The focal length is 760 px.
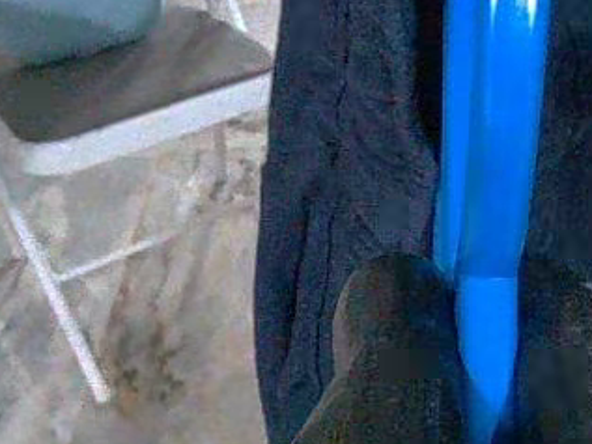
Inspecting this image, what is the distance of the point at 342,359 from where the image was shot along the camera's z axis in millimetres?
77

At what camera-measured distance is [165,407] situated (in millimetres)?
1061

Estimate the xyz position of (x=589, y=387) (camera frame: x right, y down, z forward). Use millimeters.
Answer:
(26, 15, 64)

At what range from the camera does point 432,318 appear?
7.6cm

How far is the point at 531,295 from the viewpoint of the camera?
0.263 feet

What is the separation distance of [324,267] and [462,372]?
0.361 feet

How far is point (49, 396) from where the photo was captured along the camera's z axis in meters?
1.100

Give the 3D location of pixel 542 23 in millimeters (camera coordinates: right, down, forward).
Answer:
(23, -19, 69)

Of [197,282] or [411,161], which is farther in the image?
[197,282]

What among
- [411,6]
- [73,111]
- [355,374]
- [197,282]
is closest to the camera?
[355,374]

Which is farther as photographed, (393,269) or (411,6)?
(411,6)

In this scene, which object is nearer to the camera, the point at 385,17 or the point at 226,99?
the point at 385,17

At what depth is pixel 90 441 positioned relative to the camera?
3.382 feet

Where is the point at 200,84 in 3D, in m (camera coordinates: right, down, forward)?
(-0.113, -0.169, 0.980)

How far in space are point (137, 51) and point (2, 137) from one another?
0.227m

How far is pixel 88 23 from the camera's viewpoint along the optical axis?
1.073 meters

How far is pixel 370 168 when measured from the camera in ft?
0.555

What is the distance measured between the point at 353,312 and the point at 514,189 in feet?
0.075

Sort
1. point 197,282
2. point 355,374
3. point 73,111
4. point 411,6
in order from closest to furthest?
1. point 355,374
2. point 411,6
3. point 73,111
4. point 197,282

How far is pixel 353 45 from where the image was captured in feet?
0.519
